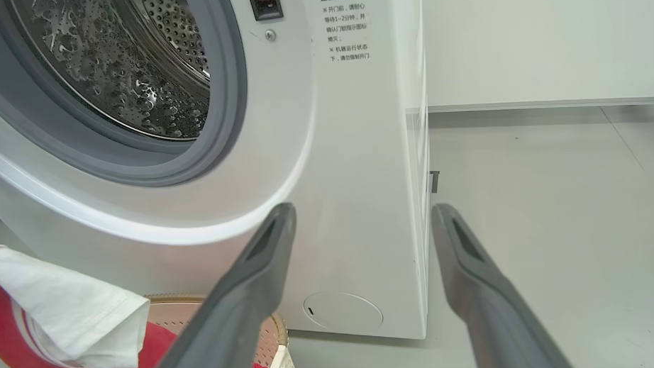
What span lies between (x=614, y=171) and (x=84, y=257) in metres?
0.921

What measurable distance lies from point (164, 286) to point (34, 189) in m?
0.194

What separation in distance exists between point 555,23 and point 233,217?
2.363ft

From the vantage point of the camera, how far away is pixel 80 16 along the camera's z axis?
0.517 metres

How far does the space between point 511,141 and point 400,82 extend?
68.5 cm

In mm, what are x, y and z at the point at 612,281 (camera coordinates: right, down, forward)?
(415, 142, 482)

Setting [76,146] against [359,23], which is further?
[76,146]

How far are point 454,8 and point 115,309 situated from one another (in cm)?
75.4

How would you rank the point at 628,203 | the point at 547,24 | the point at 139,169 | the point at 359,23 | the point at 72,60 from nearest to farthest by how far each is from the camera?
the point at 359,23 → the point at 139,169 → the point at 72,60 → the point at 628,203 → the point at 547,24

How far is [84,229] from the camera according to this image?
1.458ft

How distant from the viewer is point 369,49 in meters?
0.226

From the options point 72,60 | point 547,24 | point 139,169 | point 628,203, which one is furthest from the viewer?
point 547,24

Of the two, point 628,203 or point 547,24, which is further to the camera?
point 547,24

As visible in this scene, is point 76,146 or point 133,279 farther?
point 133,279

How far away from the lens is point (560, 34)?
0.680m

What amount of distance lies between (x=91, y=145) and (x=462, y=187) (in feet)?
2.045

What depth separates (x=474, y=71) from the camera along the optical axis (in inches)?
30.77

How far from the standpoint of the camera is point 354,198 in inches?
12.31

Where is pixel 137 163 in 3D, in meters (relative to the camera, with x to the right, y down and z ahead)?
(-0.202, -0.022, 0.386)

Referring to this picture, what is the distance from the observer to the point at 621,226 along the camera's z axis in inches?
21.75

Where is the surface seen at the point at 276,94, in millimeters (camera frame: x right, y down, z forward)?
(-40, -71, 282)

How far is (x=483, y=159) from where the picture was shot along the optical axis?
773 mm

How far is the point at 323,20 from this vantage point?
8.70 inches
